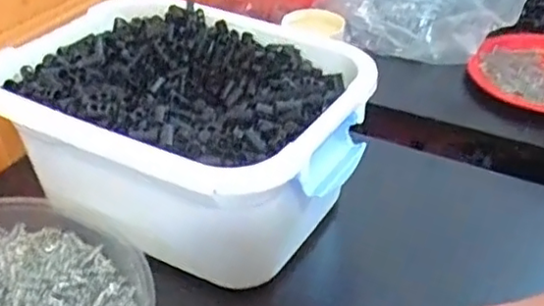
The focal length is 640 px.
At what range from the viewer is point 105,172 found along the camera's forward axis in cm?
42.9

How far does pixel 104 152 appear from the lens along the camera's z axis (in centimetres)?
40.3

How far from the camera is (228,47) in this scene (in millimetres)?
520

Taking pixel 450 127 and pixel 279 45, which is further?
pixel 450 127

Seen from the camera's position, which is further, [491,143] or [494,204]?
[491,143]

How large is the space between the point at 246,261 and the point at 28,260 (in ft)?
0.464

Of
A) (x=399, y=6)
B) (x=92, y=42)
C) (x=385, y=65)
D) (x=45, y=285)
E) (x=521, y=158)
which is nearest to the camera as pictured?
(x=45, y=285)

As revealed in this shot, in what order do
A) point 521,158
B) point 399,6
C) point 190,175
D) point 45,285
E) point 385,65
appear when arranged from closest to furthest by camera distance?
point 190,175 < point 45,285 < point 521,158 < point 385,65 < point 399,6

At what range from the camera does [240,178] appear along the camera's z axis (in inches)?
14.47

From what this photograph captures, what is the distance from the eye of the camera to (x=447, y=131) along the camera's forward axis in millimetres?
631

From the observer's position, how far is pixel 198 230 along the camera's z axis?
422 mm

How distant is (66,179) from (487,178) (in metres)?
0.341

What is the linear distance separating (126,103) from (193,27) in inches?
4.96

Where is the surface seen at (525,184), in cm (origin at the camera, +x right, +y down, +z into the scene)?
(21.8, 2.7, 53.1)

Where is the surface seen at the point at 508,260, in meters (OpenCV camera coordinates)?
(0.198, 0.090, 0.515)

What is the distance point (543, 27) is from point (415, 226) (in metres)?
0.378

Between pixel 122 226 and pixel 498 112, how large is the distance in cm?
39.1

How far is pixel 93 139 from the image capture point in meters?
0.407

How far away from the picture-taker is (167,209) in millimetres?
420

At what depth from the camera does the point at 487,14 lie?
2.242 ft

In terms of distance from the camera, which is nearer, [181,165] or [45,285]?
[181,165]

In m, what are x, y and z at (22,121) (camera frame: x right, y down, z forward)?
(-0.161, -0.020, 0.431)

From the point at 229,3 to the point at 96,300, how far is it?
0.438 m
